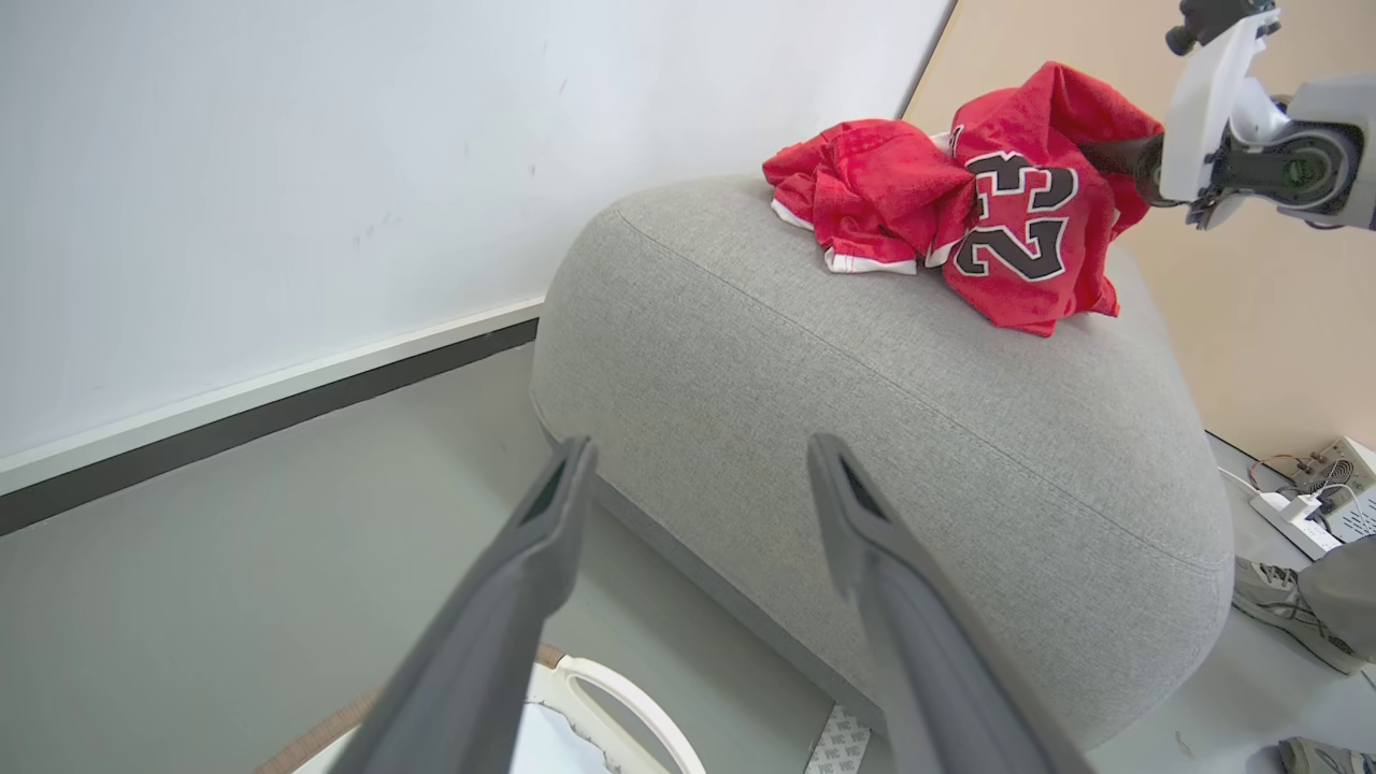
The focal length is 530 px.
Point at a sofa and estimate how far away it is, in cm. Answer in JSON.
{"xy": [860, 407], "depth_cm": 34.4}
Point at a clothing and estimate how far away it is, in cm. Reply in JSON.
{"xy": [860, 189], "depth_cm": 39.1}
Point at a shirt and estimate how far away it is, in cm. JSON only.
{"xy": [1021, 232], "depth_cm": 34.8}
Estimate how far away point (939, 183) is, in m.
0.359
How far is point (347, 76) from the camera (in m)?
0.420
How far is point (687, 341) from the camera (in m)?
0.387
